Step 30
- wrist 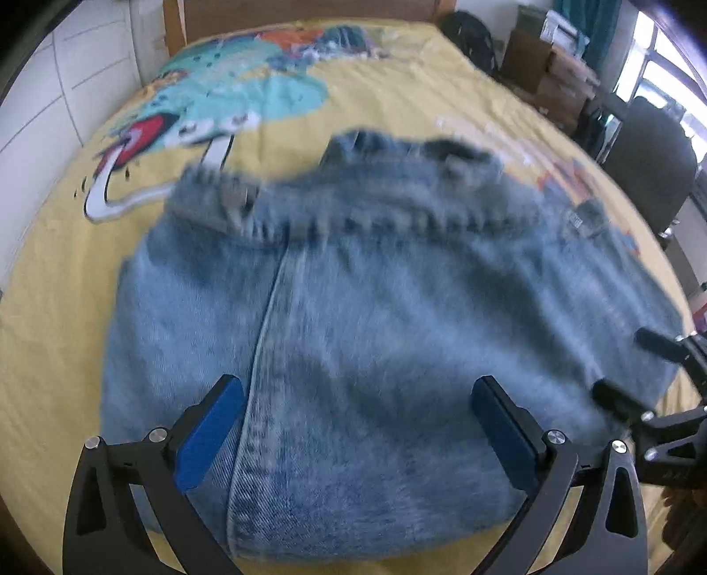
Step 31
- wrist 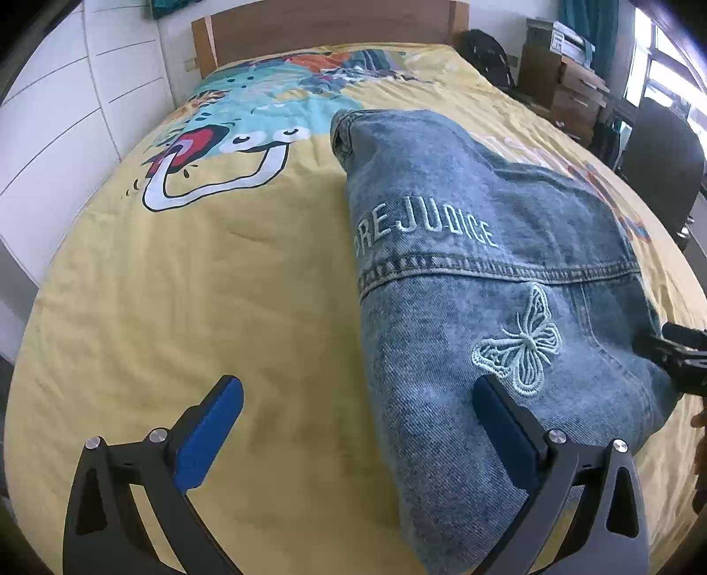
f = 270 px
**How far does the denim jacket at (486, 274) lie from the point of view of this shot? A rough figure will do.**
about 0.12 m

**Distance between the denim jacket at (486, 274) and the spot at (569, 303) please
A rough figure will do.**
about 0.07 m

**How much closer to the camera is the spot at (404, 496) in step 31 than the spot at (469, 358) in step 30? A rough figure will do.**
0.06 m

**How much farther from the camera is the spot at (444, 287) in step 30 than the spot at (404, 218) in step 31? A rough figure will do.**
0.03 m

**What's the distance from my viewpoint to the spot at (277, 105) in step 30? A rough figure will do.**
about 0.32 m

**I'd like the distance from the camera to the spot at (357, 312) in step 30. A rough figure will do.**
about 0.15 m

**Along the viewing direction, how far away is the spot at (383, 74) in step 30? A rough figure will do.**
about 0.46 m

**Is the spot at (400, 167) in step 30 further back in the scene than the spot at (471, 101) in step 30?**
no

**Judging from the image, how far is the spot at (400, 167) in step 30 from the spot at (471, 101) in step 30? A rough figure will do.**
about 0.44 m

